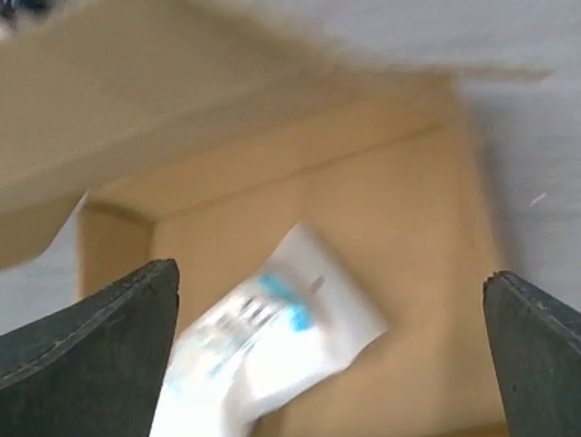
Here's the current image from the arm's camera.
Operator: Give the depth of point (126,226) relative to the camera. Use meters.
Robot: Its depth is about 0.436 m.
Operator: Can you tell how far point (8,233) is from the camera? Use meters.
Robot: Depth: 0.316 m.
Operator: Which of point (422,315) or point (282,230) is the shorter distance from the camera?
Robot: Point (422,315) is the nearer one.
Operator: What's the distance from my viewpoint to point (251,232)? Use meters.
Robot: I'd say 0.415 m.
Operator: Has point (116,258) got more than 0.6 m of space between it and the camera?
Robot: no
